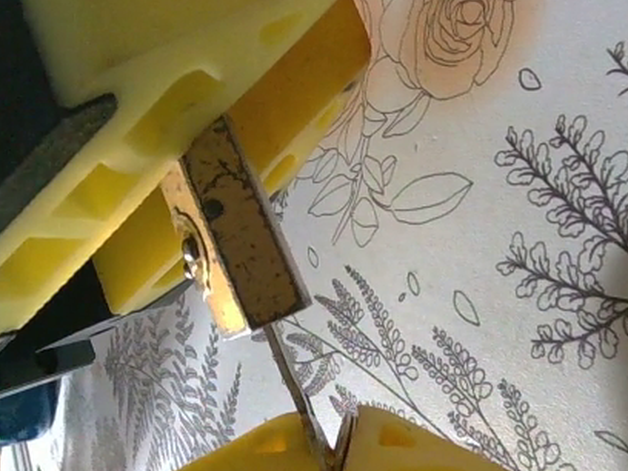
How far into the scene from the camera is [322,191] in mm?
136

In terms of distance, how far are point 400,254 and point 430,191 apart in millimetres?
14

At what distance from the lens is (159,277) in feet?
0.321

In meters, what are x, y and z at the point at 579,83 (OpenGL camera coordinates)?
(0.036, 0.021, -0.081)

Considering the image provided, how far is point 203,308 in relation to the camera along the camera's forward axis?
193 millimetres

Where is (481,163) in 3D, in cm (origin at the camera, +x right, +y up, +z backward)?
(2.7, 1.2, -9.6)

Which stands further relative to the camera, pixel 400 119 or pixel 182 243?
pixel 400 119

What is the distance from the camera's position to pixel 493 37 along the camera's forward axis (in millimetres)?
94

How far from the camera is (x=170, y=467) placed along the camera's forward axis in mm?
216

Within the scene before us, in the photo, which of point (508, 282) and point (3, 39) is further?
point (508, 282)

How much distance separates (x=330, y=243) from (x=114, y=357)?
0.190 m

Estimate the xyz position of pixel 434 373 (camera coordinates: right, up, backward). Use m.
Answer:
(0.021, -0.024, -0.104)

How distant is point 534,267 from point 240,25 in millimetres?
54

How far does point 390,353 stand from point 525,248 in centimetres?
3.7

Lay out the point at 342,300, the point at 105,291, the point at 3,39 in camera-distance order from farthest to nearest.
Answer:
the point at 342,300 → the point at 105,291 → the point at 3,39

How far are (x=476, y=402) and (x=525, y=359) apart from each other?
13mm

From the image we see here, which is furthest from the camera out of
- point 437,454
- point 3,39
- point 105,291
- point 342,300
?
point 342,300

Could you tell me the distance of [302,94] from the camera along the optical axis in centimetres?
8.8

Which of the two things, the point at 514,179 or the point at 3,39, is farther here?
the point at 514,179

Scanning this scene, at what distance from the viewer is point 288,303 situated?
0.074 meters

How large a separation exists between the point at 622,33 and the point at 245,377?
4.97 inches

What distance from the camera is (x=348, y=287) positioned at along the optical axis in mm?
126

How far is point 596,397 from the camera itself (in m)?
0.078
